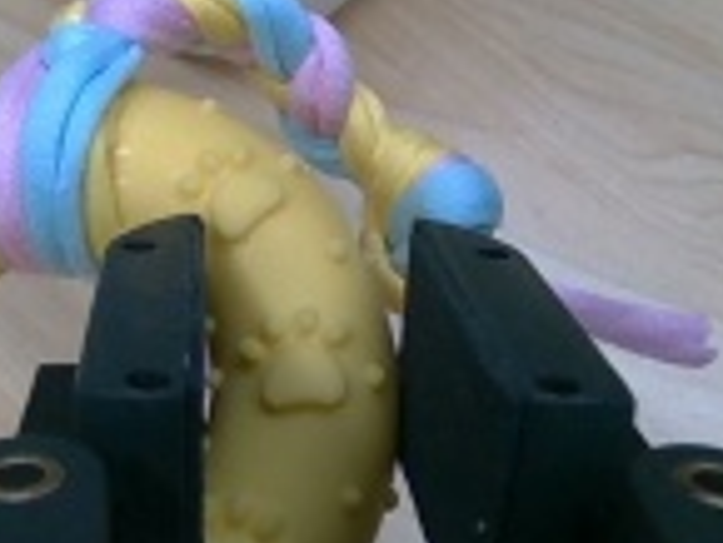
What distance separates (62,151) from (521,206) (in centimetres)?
15.3

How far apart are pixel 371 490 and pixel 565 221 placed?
158mm

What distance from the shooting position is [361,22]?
26.3 cm

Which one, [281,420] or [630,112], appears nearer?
[281,420]

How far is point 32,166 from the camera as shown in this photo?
0.357 feet

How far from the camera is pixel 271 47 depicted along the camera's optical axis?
0.14m

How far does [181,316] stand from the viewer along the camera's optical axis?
84mm

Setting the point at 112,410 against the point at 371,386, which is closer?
the point at 112,410

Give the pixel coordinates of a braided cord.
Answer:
(236, 52)

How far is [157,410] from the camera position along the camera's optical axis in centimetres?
7.3

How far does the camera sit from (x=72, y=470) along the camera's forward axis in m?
0.07

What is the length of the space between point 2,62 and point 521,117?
0.12 metres

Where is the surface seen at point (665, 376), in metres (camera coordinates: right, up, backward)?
(0.062, -0.022, -0.236)

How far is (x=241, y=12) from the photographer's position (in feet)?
0.46

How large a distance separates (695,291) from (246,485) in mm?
169

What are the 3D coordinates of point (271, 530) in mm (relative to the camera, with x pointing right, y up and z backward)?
(-8, -23, -95)

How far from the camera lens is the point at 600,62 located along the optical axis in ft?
0.87
